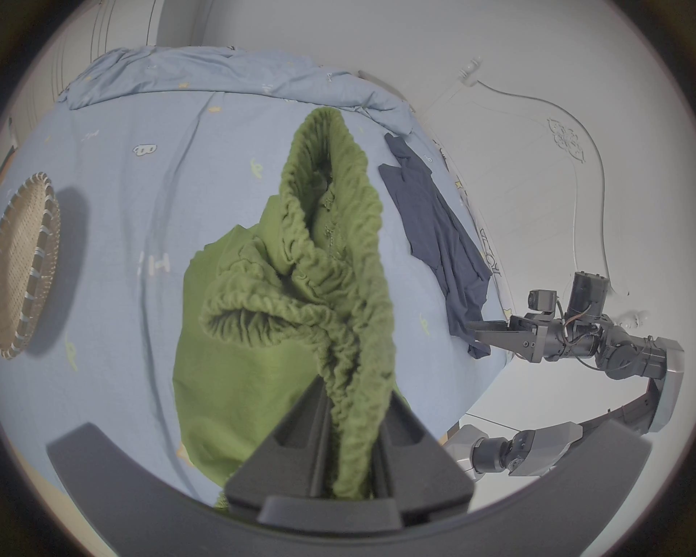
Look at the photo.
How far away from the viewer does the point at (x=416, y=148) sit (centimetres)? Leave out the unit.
69.3
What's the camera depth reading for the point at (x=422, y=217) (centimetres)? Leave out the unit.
48.5
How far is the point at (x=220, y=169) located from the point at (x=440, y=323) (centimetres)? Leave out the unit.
54.9
